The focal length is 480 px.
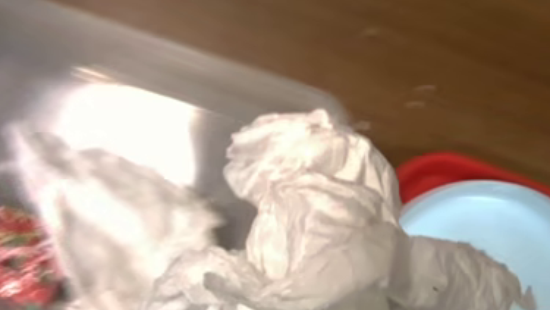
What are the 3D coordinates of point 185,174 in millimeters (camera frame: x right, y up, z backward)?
(-61, -14, -350)

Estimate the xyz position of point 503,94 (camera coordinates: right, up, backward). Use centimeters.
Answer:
(17.8, 4.7, -34.9)

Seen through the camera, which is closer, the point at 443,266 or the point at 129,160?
the point at 443,266

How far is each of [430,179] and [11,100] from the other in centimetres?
30.6

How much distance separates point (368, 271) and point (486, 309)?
0.031m

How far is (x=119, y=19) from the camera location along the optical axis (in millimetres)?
378

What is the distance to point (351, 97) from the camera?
35.7cm

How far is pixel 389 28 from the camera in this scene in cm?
36.3

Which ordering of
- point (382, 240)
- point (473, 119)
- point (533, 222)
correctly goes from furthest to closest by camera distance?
1. point (473, 119)
2. point (533, 222)
3. point (382, 240)

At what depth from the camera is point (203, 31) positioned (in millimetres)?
373

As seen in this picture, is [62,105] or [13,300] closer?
[13,300]

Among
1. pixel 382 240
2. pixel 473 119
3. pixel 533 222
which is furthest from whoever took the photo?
pixel 473 119

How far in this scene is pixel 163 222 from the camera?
30.9 centimetres

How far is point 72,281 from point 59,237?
3.0 cm

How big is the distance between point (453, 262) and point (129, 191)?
0.254m

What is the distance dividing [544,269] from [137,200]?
28.7 cm

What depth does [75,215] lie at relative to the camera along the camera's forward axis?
0.335 m

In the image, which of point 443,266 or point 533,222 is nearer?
point 443,266

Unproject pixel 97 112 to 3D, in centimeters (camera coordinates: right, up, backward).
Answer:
(-12.4, 3.0, -36.4)

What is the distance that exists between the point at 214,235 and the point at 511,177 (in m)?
0.215

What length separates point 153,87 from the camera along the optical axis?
0.363m

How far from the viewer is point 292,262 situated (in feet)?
0.324

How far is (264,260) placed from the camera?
0.336ft
